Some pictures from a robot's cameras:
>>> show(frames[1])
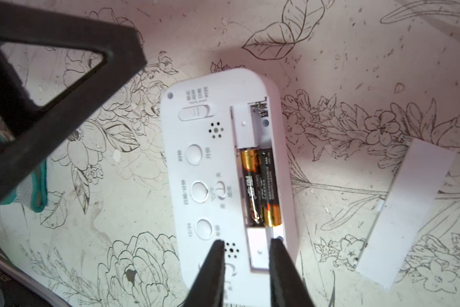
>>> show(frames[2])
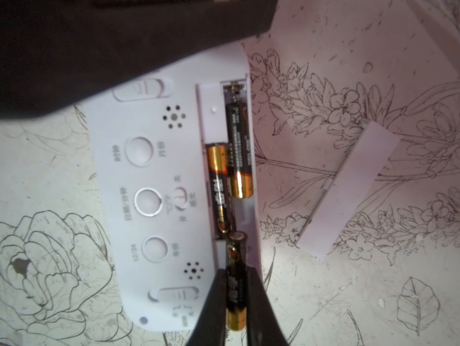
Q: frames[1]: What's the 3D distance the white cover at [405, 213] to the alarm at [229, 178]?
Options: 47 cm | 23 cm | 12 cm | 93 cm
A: 12 cm
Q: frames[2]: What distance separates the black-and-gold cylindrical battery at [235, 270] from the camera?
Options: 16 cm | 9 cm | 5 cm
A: 9 cm
